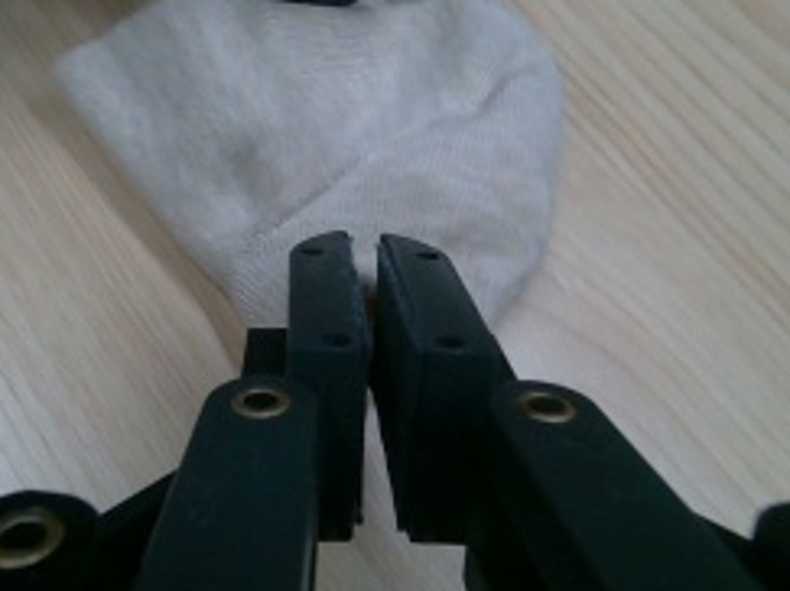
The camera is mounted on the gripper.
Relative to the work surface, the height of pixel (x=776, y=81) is 0 cm.
